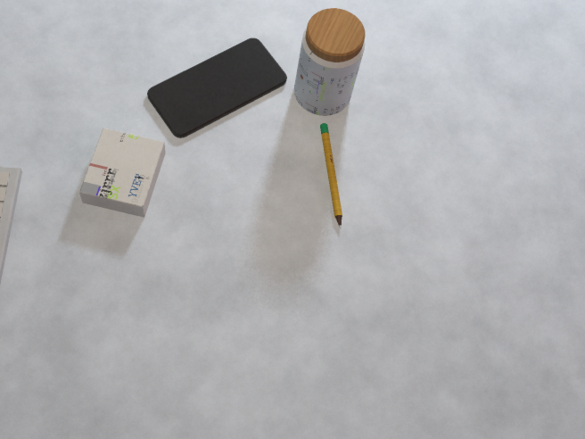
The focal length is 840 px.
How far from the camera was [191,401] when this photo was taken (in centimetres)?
85.9

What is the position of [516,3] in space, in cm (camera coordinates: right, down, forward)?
(29.6, -28.5, 111.7)

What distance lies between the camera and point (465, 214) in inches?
38.50

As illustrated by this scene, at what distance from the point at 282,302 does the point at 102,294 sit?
0.629 ft

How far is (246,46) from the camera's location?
40.87 inches

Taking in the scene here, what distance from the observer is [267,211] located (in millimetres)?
956

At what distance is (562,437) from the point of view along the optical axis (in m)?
0.879

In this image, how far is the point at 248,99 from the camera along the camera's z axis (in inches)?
39.64

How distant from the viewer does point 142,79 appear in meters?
1.014

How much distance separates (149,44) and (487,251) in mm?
476

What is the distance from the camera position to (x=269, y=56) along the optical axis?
1.035 metres

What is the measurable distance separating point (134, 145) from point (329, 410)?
360mm

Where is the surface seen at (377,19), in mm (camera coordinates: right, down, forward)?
(109, -257, 1085)

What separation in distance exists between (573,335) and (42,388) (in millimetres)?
567

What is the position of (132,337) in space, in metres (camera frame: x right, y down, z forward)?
(-0.167, 0.123, 0.881)

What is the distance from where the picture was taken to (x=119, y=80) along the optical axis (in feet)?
3.315
